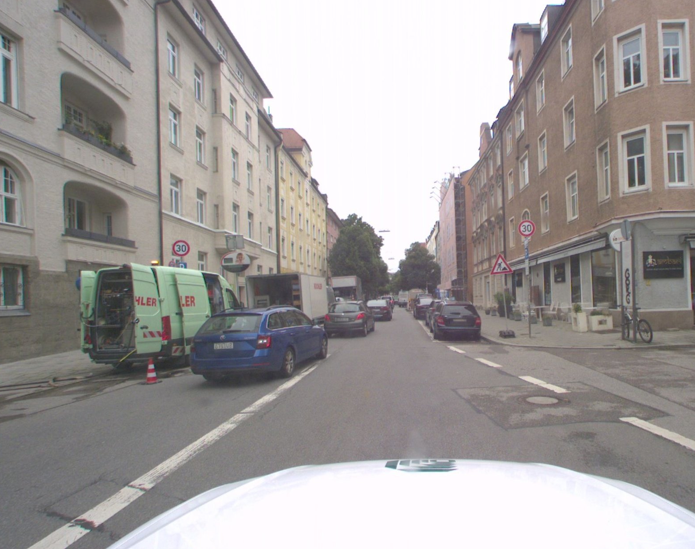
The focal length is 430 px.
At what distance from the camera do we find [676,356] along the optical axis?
28.4 feet

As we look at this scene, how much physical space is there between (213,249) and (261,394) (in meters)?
21.9

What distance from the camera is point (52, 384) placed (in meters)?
10.00

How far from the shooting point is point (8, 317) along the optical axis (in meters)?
14.1

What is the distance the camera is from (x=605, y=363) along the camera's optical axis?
27.3ft

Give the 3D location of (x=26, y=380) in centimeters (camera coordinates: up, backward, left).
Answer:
(-247, -1126, 731)

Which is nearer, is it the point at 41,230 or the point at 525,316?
the point at 41,230

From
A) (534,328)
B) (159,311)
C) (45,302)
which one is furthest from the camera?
(534,328)

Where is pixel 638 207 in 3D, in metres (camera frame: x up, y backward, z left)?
(2.24, -13.19, -9.78)

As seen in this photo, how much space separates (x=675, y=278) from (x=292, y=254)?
38513mm

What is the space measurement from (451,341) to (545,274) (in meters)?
10.9

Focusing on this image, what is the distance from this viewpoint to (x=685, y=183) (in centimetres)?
1274

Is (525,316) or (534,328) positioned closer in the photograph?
(534,328)

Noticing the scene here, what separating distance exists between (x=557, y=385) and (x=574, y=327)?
374 inches

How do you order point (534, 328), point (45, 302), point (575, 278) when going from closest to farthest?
point (45, 302), point (534, 328), point (575, 278)

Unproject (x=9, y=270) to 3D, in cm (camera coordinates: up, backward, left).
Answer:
(7, -1459, 980)

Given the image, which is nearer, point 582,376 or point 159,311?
point 582,376

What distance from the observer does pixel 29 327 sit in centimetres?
1479

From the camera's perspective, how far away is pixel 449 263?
57689 mm

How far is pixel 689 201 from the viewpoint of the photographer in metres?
12.5

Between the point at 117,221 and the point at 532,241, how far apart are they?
21288 mm

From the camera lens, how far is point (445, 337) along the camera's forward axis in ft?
52.9

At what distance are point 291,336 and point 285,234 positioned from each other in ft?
118
